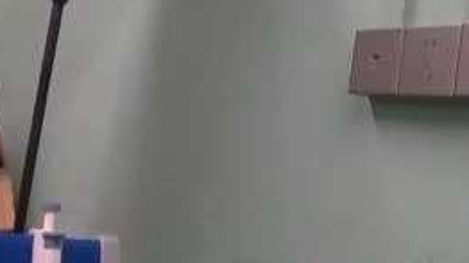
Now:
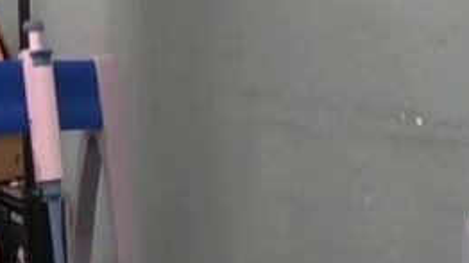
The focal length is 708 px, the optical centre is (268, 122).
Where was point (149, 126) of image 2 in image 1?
out of view
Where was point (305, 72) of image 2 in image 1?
[294, 255]
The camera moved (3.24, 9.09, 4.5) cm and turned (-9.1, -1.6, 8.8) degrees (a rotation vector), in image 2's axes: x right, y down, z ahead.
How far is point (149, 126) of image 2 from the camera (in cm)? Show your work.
Same point in image 1: out of view, so can't triangulate
Depth by eye ≈ 139.5 cm
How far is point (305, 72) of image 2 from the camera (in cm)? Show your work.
Same point in image 1: (294, 255)
Lens distortion: small
Without the rotation = (294, 255) rotated by (9.1, 1.6, -8.8) degrees = (324, 135)
Disparity in y = 135 - 72 = 63 px
Pixels from centre = 135 - 122 = 13 px
Depth = (focal length * move down - pixels from centre * move ahead) / disparity = (708 * 9.09 - 13 * 4.5) / 63 = (6435.72 - 58.5) / 63 = 6377.22 / 63 = 101.2 cm
